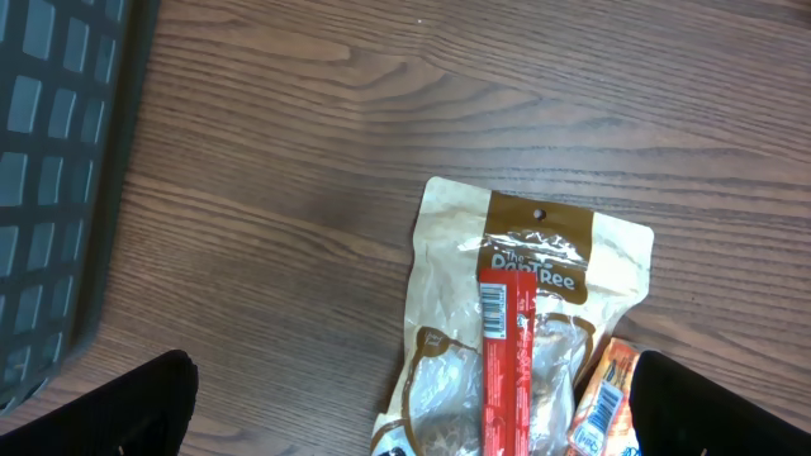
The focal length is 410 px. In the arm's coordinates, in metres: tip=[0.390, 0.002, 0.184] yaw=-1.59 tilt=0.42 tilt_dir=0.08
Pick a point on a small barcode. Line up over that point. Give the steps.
Small barcode: pixel (494, 290)
Where the gripper would land: (417, 268)
Gap right in the picture ≈ 0.047 m
Gap up in the picture ≈ -0.009 m
Picture right, in the arm's axes = (cos(yaw), sin(yaw)) = (cos(-1.59), sin(-1.59)) = (-0.019, -1.000)
Picture up, in the arm's axes = (-sin(yaw), cos(yaw)) = (1.000, -0.019)
Move = gap right × picture right + gap up × picture up = 0.047 × (-0.019, -1.000) + (-0.009) × (1.000, -0.019) = (-0.010, -0.047) m
Goal = tip + move = (0.390, 0.002) + (-0.010, -0.047) = (0.380, -0.045) m
Distance to move = √((-0.010)² + (-0.047)²) = 0.048 m
Lined up before the move (within 0.02 m)? 0.048 ≥ 0.02, so no
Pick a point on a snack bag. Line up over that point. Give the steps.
Snack bag: pixel (483, 229)
Where the gripper would land: (417, 268)
Gap right in the picture ≈ 0.042 m
Gap up in the picture ≈ 0.027 m
Picture right, in the arm's axes = (cos(yaw), sin(yaw)) = (cos(-1.59), sin(-1.59)) = (-0.019, -1.000)
Picture up, in the arm's axes = (-sin(yaw), cos(yaw)) = (1.000, -0.019)
Move = gap right × picture right + gap up × picture up = 0.042 × (-0.019, -1.000) + 0.027 × (1.000, -0.019) = (0.026, -0.043) m
Goal = tip + move = (0.390, 0.002) + (0.026, -0.043) = (0.416, -0.041) m
Distance to move = √(0.026² + (-0.043)²) = 0.050 m
Lined up before the move (within 0.02 m)? 0.050 ≥ 0.02, so no
